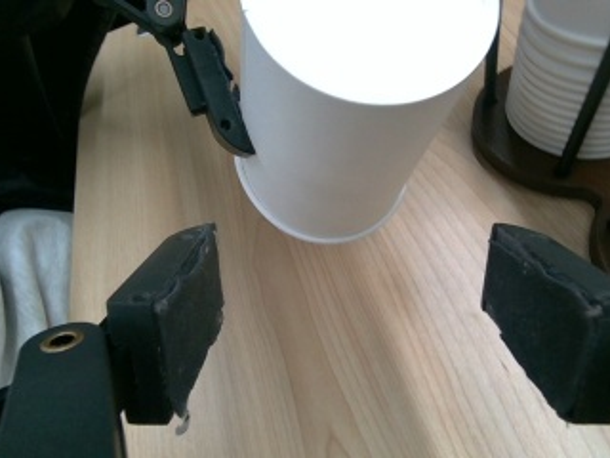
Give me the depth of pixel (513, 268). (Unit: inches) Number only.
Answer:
3.4
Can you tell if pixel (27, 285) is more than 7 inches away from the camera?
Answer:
yes
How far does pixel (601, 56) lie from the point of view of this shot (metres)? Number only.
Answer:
0.162
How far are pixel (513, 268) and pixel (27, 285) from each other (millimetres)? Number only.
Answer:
272
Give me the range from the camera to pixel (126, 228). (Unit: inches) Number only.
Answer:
10.9
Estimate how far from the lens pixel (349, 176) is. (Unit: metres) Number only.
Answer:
0.129
